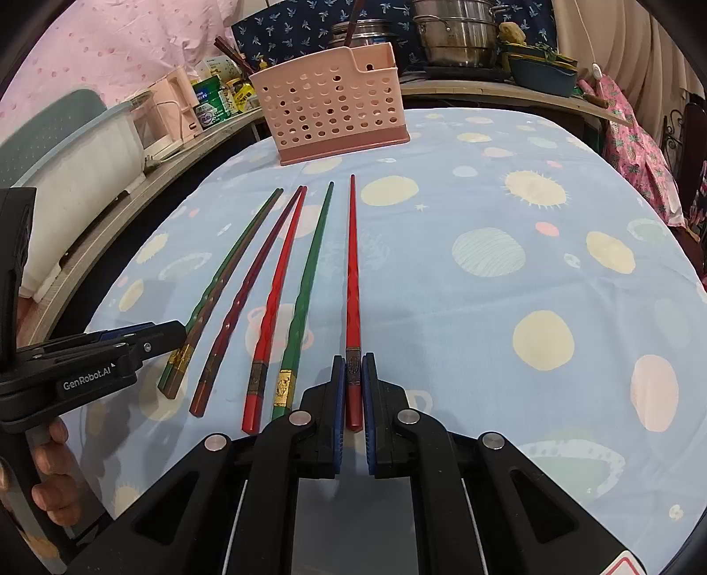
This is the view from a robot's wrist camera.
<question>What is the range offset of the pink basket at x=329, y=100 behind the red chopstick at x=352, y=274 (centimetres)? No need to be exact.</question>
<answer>11 centimetres</answer>
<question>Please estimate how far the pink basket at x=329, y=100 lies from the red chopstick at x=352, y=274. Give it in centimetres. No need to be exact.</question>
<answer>26 centimetres</answer>
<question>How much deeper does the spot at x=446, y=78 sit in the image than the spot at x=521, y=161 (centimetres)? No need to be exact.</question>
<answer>38 centimetres</answer>
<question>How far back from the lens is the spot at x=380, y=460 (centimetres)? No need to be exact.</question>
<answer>6 centimetres</answer>
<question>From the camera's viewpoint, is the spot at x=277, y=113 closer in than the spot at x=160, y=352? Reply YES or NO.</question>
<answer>NO</answer>
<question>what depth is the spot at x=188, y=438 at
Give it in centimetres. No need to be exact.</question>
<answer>12 centimetres</answer>
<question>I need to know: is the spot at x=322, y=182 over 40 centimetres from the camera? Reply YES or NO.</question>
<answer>NO</answer>
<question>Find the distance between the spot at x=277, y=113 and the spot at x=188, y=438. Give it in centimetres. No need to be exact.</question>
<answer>37 centimetres</answer>
